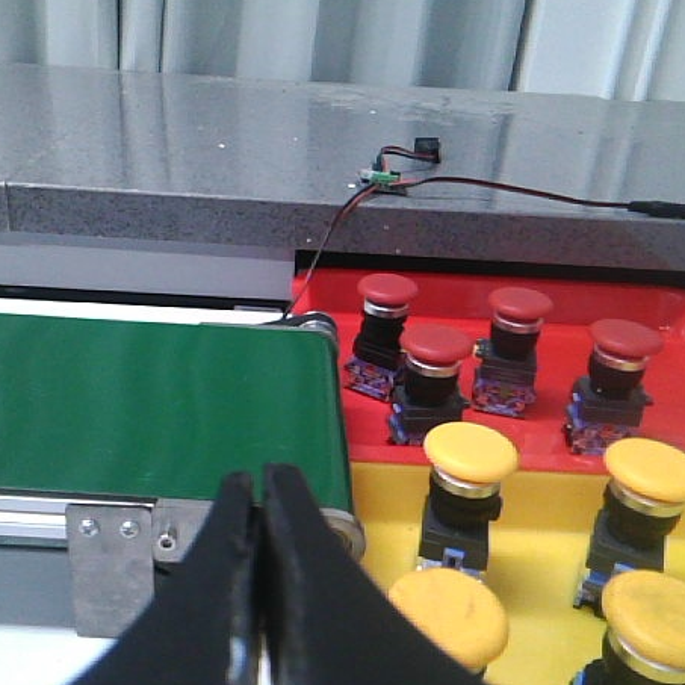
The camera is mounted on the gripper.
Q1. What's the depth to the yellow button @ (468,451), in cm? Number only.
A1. 30.8

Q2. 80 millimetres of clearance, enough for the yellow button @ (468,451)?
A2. Yes.

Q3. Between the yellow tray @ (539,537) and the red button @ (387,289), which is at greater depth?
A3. red button

